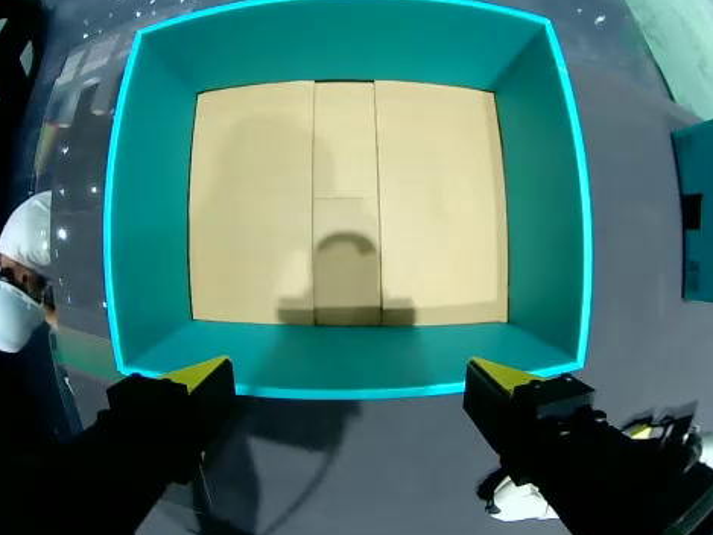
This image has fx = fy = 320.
### Estimate the camera's range to the point at [441, 415]. Tell me briefly.
Around 14 inches.

### Estimate the camera's range to the point at [237, 433]. Tell me briefly.
Around 14 inches.

### Estimate the camera's range to the point at [114, 111]. Tell me briefly.
Around 12 inches.

### Estimate the camera's range to the point at [464, 219]. Tell me briefly.
Around 13 inches.

### Estimate the camera's range to the point at [452, 304]. Tell me briefly.
Around 13 inches.

